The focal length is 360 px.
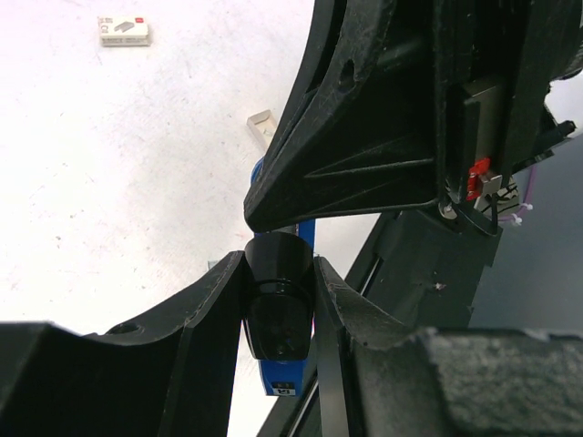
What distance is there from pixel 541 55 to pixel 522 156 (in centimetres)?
3.8

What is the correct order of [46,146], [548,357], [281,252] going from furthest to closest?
[46,146], [281,252], [548,357]

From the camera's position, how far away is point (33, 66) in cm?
38.3

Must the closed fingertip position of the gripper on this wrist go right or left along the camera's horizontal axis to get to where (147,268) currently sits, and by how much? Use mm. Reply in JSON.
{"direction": "left", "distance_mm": 138}

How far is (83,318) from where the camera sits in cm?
33.0

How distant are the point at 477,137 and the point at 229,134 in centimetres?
34.8

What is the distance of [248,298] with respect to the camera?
0.095 m

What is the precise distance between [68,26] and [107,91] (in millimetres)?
94

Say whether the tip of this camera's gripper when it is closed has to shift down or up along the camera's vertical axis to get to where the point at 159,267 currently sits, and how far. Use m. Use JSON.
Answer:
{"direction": "down", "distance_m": 0.028}

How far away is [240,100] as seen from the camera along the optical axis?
441mm

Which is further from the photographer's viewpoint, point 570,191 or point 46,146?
point 570,191

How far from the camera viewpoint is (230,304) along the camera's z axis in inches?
3.55

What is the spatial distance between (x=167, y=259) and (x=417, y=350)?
14.22 inches

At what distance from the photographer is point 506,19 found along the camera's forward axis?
88 millimetres

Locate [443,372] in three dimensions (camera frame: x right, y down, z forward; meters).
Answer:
(0.014, 0.013, 0.031)

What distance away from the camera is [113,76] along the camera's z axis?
1.329ft

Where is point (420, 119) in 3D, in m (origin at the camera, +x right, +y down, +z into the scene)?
(0.045, -0.035, 0.122)

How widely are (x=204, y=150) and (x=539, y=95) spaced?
1.169ft

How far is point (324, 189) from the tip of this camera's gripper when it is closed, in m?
0.036

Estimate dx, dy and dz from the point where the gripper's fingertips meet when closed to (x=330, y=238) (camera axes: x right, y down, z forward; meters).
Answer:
(0.053, 0.001, 0.273)

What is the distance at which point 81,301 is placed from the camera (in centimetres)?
33.3

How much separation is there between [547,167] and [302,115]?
596 mm

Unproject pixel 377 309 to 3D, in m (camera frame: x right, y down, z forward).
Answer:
(0.022, 0.022, 0.089)

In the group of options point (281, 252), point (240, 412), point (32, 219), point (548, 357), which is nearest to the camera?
point (548, 357)

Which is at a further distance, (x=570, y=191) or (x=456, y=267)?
(x=570, y=191)

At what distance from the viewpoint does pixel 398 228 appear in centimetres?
45.2

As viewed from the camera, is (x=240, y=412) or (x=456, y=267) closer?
(x=240, y=412)
